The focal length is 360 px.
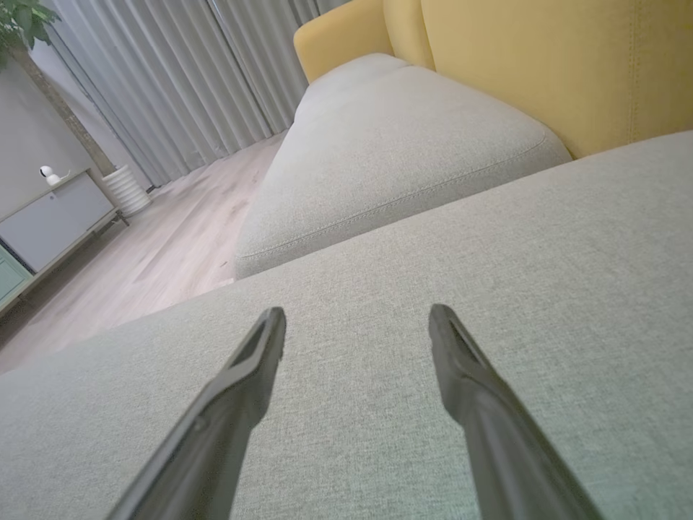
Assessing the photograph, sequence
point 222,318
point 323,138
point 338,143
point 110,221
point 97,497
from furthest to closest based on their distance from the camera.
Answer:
point 110,221, point 323,138, point 338,143, point 222,318, point 97,497

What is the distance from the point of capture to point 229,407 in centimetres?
7.2

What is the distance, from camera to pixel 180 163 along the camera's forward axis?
12.287 ft

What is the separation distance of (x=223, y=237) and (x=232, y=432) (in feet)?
5.815

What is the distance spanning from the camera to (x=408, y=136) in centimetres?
62.5

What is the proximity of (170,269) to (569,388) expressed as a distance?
1777 millimetres

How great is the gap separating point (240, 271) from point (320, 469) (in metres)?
0.451

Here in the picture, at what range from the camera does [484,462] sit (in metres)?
0.066

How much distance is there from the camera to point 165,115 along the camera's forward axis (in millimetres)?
3512

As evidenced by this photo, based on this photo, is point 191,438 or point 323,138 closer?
point 191,438

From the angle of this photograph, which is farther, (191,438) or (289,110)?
(289,110)

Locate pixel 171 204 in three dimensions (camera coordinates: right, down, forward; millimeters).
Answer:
(-1377, -437, 2855)

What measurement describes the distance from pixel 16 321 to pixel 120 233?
3.120 feet

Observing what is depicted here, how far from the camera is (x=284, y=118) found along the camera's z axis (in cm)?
352.1

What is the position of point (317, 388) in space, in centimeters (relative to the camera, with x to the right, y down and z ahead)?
(-1.8, 8.0, 21.4)

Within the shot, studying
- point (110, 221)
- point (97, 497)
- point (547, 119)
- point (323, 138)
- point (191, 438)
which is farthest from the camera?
point (110, 221)

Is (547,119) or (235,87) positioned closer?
(547,119)

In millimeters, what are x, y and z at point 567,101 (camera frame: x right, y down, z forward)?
(312, -224, 509)

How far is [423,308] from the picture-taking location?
237 mm

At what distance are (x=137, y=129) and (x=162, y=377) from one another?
4.024 m

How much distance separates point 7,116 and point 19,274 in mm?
1374

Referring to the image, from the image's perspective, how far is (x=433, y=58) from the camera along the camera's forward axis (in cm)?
134.3

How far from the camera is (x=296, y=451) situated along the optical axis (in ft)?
0.607
